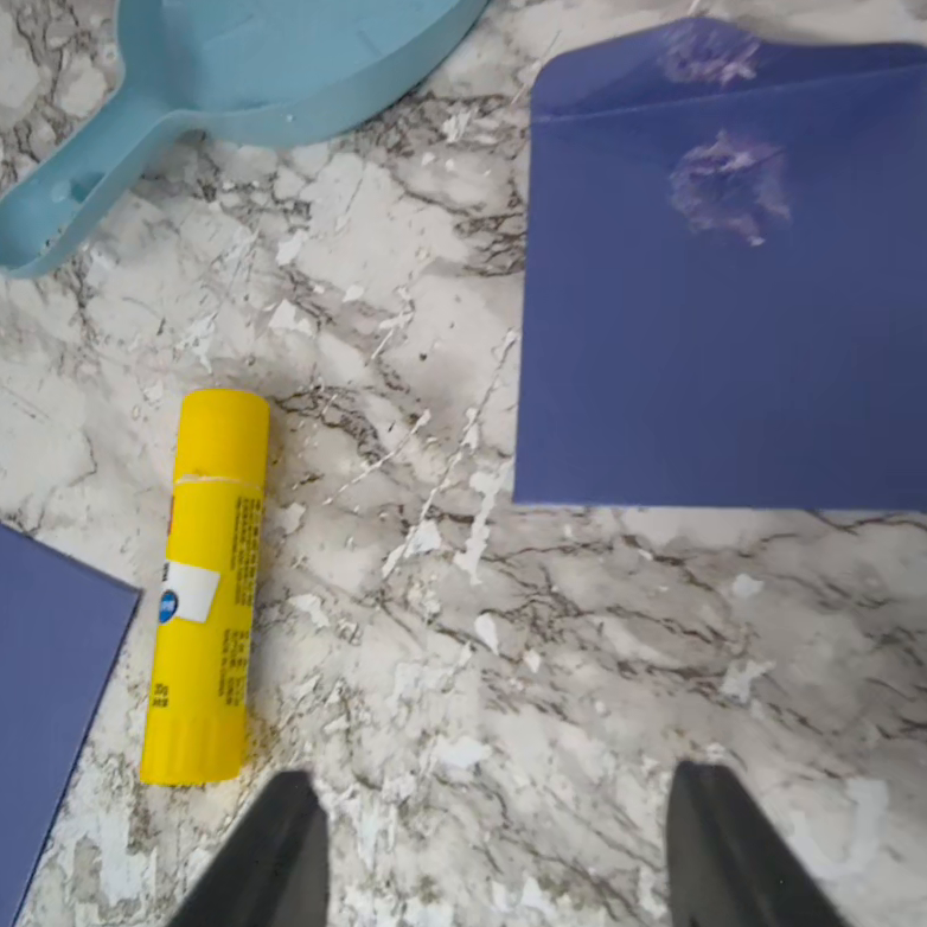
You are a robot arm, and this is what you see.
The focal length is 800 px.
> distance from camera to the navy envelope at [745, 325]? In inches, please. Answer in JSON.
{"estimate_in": 8.2}
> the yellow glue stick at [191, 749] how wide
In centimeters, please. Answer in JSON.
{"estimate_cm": 2.4}
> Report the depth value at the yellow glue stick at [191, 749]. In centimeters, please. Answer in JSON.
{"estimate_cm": 20.2}
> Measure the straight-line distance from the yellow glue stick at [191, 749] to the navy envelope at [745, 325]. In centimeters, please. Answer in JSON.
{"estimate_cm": 17.5}
